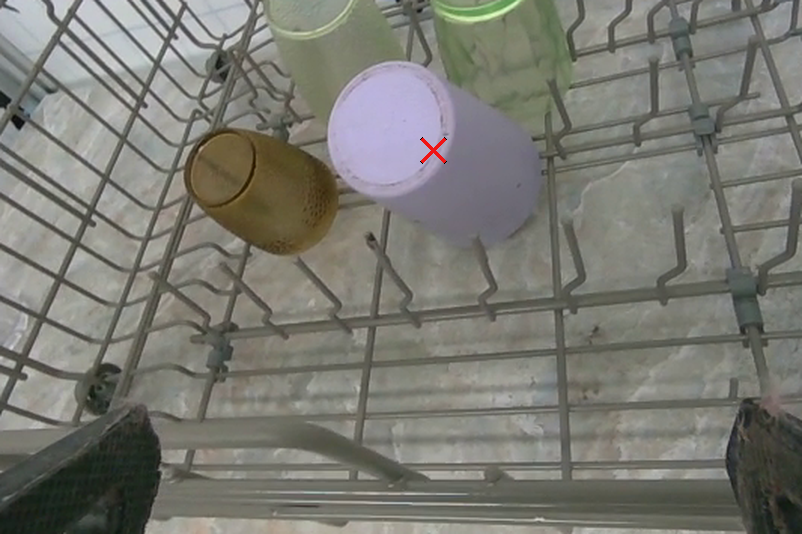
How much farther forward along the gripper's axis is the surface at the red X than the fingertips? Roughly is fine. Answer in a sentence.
The approach-axis offset between the TCP and the surface at the red X is 16 centimetres.
